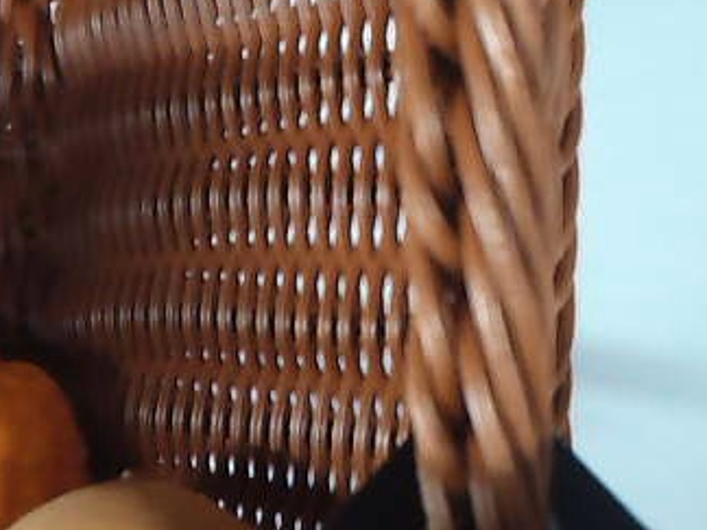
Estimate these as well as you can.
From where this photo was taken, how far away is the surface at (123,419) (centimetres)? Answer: Around 22.2cm.
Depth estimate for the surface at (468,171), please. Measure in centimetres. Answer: Around 9.3cm.
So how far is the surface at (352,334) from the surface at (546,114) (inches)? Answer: Around 3.6in.
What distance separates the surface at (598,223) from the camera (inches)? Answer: Around 12.4in.
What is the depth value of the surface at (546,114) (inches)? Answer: Around 3.7in.
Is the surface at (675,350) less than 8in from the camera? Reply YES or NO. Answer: NO.
